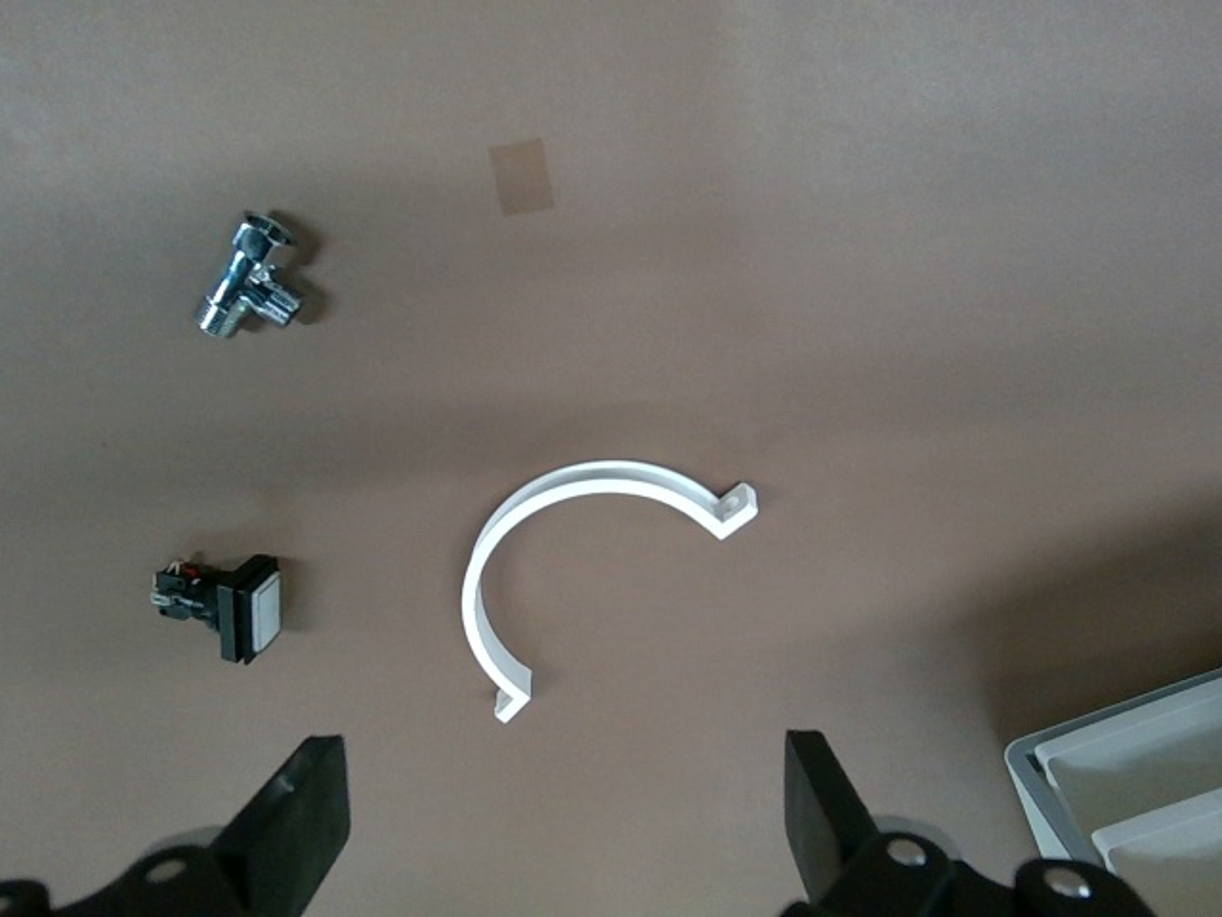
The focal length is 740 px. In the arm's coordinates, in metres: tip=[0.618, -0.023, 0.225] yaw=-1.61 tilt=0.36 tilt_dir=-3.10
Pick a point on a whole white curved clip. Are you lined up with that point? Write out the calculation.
Whole white curved clip: pixel (722, 514)
Spot straight below the gripper: (580, 393)
Offset right in the picture ≈ 0.071 m
Offset up in the picture ≈ -0.062 m
Picture right, in the arm's axes = (cos(yaw), sin(yaw)) = (cos(-1.61), sin(-1.61)) = (-0.039, -0.999)
Picture up, in the arm's axes = (-sin(yaw), cos(yaw)) = (0.999, -0.039)
Move = offset right × picture right + offset up × picture up = 0.071 × (-0.039, -0.999) + (-0.062) × (0.999, -0.039) = (-0.065, -0.069) m
Target = tip + move = (0.618, -0.023) + (-0.065, -0.069) = (0.553, -0.092) m
Distance to move = √((-0.065)² + (-0.069)²) = 0.095 m
Lined up (within 0.02 m)? 0.095 ≥ 0.02, so no
